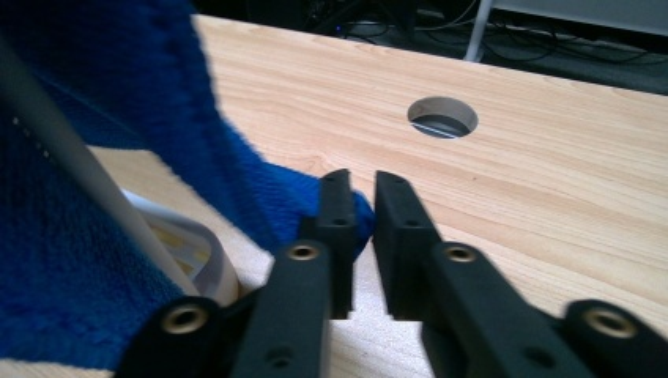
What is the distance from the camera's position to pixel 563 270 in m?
0.17

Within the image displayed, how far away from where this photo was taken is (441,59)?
0.30 meters

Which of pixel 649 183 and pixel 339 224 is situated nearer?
pixel 339 224

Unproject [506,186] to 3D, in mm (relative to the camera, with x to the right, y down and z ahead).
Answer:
(104, -1, 204)

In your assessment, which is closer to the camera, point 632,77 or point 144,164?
point 144,164

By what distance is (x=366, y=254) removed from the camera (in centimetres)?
18.0

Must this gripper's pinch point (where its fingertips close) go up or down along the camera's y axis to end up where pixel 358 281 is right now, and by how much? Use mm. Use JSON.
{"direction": "down", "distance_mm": 39}

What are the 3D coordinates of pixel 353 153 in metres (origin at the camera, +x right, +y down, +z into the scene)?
(0.014, -0.024, 0.230)

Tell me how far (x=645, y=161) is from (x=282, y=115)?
9.47 inches

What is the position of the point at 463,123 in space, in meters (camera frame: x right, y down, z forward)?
(0.102, -0.051, 0.266)

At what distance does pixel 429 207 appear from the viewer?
0.647 feet

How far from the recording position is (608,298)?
157 mm

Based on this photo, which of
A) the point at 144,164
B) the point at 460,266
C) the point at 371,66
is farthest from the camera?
the point at 371,66

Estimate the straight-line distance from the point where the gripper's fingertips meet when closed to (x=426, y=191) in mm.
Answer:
104

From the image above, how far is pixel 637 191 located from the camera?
19.7 cm

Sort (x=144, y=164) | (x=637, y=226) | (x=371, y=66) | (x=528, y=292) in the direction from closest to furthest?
(x=528, y=292)
(x=637, y=226)
(x=144, y=164)
(x=371, y=66)

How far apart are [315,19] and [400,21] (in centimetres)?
37.7

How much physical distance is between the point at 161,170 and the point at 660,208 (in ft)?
0.99

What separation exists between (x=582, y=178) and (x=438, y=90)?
0.389ft

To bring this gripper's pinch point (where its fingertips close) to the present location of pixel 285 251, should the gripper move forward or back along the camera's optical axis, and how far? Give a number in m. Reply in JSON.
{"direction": "back", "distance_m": 0.042}

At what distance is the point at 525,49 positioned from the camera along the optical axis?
60.15 inches

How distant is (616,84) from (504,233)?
1.59 meters

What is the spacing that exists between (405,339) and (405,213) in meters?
0.09

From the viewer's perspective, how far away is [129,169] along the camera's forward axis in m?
0.24

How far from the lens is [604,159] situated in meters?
0.21

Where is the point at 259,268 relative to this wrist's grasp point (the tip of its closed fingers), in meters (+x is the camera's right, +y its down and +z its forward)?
(-0.047, 0.035, 0.065)

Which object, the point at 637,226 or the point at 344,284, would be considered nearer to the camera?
the point at 344,284
